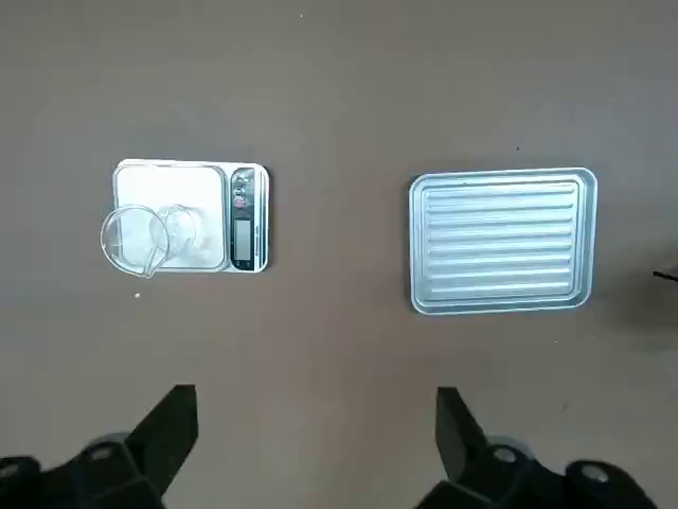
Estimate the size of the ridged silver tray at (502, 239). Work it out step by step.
Physical size ≈ 25.6 cm
Edge pixels: (410, 244), (593, 237)
Size in pixels = √((593 - 410)² + (244 - 237)²) = 183 px
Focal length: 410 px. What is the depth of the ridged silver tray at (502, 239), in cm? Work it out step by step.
Depth = focal length · physical size / size in pixels = 410 · 25.6 / 183 = 57.4 cm
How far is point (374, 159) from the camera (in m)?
0.56
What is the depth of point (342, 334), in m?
0.60
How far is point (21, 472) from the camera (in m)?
0.09
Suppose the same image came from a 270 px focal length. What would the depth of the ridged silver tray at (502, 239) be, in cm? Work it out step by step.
Depth = focal length · physical size / size in pixels = 270 · 25.6 / 183 = 37.8 cm
